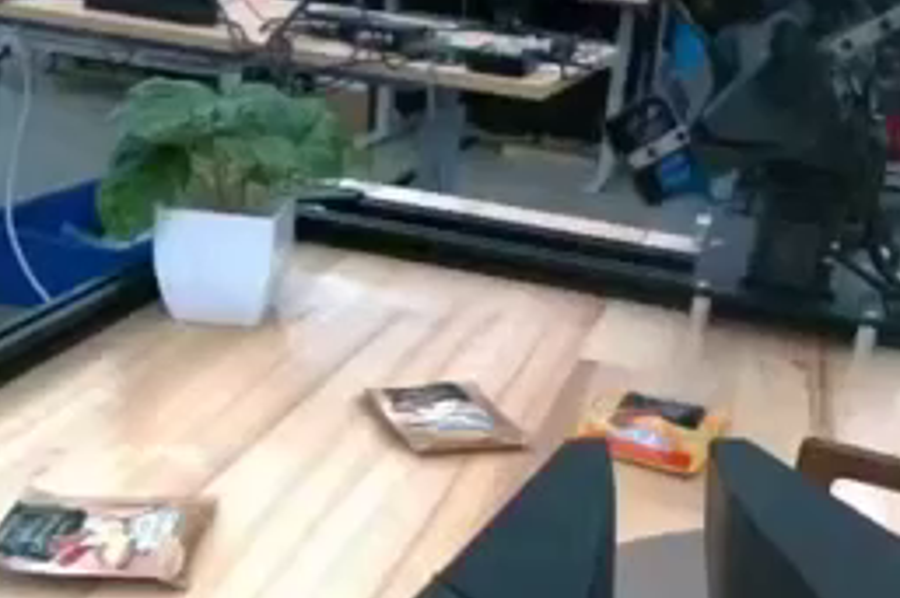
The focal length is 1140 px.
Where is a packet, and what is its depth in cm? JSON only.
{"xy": [64, 536], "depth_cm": 41.8}
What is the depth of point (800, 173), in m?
0.72
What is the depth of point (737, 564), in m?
0.09
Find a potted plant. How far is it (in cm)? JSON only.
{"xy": [225, 148], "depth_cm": 59.2}
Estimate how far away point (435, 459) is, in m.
0.52
